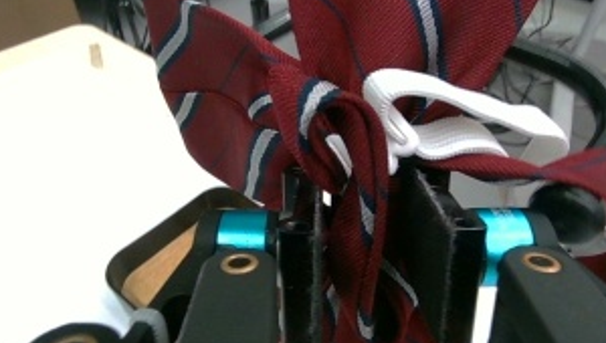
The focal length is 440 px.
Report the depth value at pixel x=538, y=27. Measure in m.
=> 2.014
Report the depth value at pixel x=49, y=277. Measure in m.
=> 0.281
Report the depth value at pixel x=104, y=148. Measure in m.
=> 0.374
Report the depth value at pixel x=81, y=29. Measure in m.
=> 0.585
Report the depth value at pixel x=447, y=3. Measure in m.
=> 0.109
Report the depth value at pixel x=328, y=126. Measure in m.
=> 0.092
